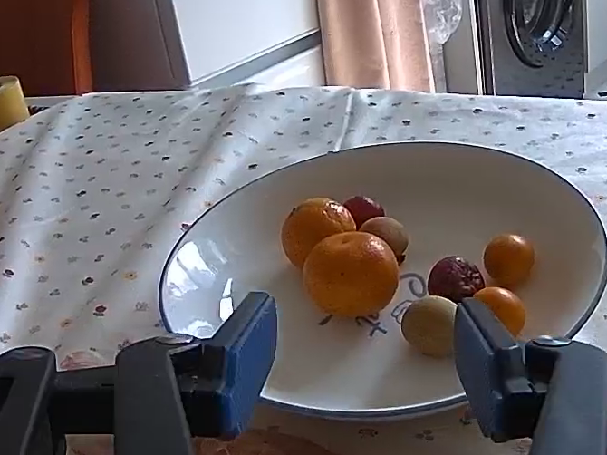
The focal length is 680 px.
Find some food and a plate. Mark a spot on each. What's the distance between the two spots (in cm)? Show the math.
Food: at (350, 275), depth ~ 30.1 cm
Plate: at (344, 369), depth ~ 28.8 cm
Gap across the image ~ 4.1 cm
Depth gap = 30.1 - 28.8 = 1.3 cm
Straight-line distance = sqrt(gap across the image**2 + depth gap**2) = sqrt(4.1**2 + 1.3**2) = 4.3 cm
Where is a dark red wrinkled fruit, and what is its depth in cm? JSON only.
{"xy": [456, 278], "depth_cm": 30.0}
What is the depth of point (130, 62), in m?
1.24
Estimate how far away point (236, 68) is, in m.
1.23
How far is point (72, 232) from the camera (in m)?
0.44
